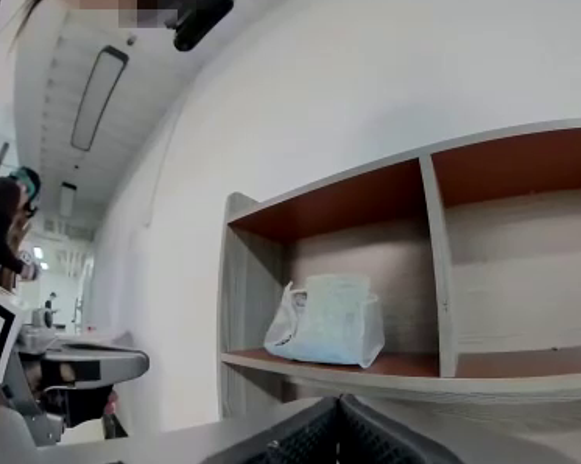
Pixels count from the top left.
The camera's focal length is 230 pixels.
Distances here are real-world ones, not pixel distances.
The spot at (147,313) and the spot at (539,385) are 48.7 inches apart.
The z-distance from the camera to the spot at (539,385) is 3.3 inches.
From the viewpoint, the spot at (287,239) is farther than the spot at (461,214) by approximately 7.0 inches.
The distance from the spot at (287,239) to the spot at (411,187) is 10.0 inches.
From the spot at (181,285) to the spot at (461,214) it is 32.0 inches.
